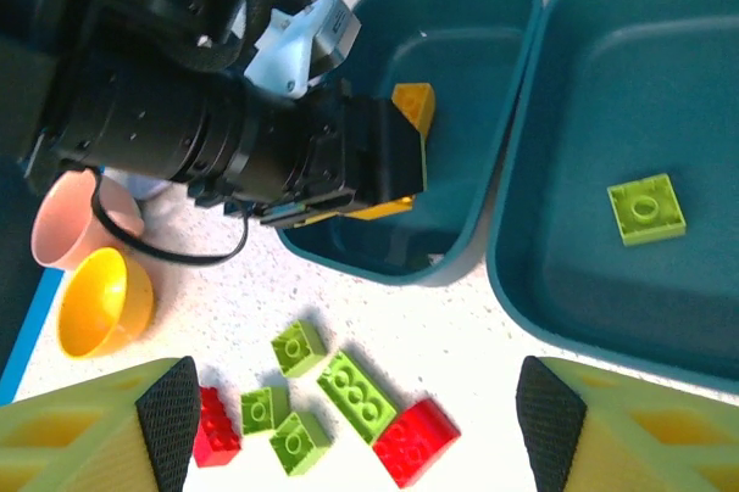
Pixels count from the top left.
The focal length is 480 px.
Give the horizontal direction the yellow bowl @ <124, 302> has to move in to be centred in the image.
=> right
Given that the yellow bowl @ <124, 302> won't move, must the small green brick @ <366, 407> go left or right to reach it?
=> left
So the gripper's too far from the small green brick @ <366, 407> — which way should it move in the image, up or down?
=> down
For the small green brick @ <366, 407> to reach the yellow bowl @ <124, 302>, which vertical direction in the image does it need to move?
=> up
